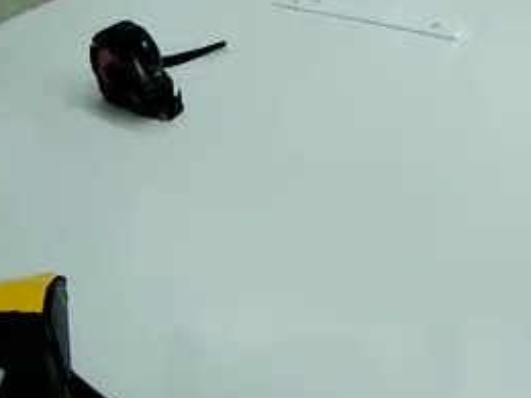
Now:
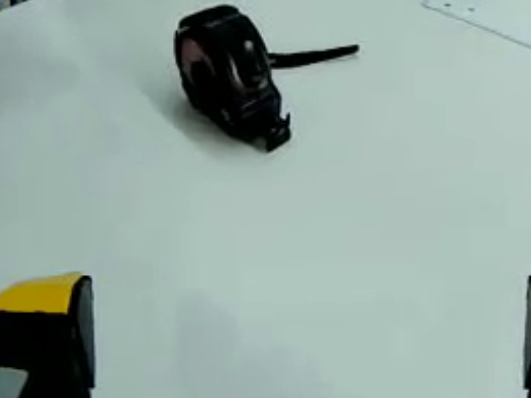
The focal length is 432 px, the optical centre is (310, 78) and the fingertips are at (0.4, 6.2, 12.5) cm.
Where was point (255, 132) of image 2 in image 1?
[158, 107]
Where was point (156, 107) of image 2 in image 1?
[79, 107]
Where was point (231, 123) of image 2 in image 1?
[140, 104]
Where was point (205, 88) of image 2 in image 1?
[117, 83]
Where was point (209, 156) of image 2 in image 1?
[127, 131]
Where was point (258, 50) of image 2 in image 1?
[152, 48]
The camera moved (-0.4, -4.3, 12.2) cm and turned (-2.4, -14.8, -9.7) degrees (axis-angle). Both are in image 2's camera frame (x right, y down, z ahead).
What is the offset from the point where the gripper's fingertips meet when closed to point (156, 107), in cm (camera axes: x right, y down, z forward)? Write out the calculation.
In image 1: (79, 107)
Lens distortion: too large to triangulate
Depth by eye ≈ 35.0 cm
Right of the camera ≈ -13.1 cm
Down from the camera ≈ 2.5 cm
Offset = (right, down, depth) - fingertips = (-13.1, 2.5, 35.0) - (0.4, 6.2, 12.5) = (-13.5, -3.7, 22.5) cm
Between the fingers? no
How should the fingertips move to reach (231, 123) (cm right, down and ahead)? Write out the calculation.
In image 1: (140, 104)
Lens distortion: small
Corrected for the turn = (140, 104) rotated by (2.4, 14.8, 9.7) degrees = (259, 67)
Shift in y = 67 - 123 = -56 px
Pixels from centre = 67 - 78 = -11 px
Depth = (focal length · move down - pixels from centre · move ahead) / shift = (432 · (-4.3) - (-11) · 12.2) / (-56) = (-1857.6 - (-134.2)) / (-56) = -1723.4 / (-56) = 30.8 cm
Right of the camera = (x - centre x) · depth / focal length = (231 - 310) · 30.8 / 432 = -5.6 cm
Down from the camera = (y - centre y) · depth / focal length = (123 - 78) · 30.8 / 432 = 3.2 cm
Offset = (right, down, depth) - fingertips = (-5.6, 3.2, 30.8) - (0.4, 6.2, 12.5) = (-6.0, -3.0, 18.3) cm
Between the fingers? no
